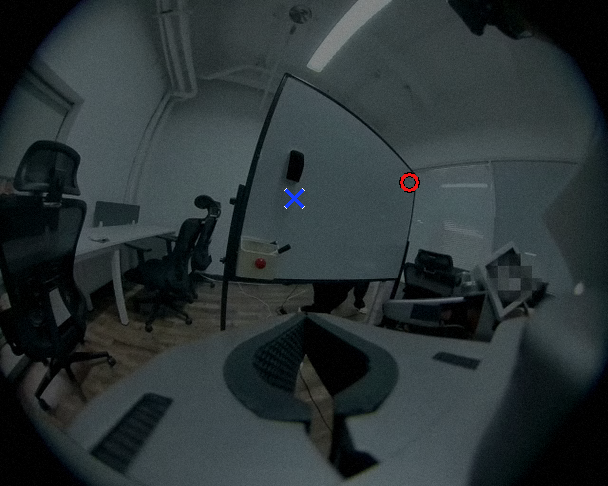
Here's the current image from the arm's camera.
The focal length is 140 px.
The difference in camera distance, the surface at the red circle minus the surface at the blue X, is 16.0 in.
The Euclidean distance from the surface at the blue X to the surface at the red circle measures 39.9 in.
